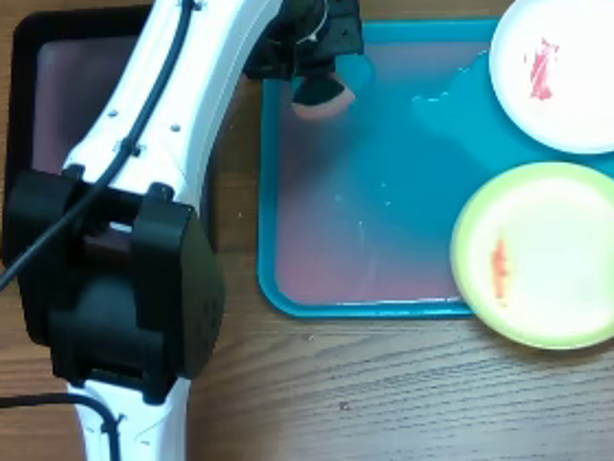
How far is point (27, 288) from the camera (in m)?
0.524
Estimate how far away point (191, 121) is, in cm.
52.6
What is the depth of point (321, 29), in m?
0.749
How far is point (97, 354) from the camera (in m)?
0.546
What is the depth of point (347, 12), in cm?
77.1
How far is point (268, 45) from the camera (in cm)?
75.9
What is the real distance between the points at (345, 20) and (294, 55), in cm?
4.7
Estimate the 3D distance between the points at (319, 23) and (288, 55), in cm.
4.2
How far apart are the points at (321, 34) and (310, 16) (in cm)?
3.6
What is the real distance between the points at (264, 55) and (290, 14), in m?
0.076
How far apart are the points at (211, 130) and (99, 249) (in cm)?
9.1
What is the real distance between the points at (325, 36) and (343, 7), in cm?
2.8
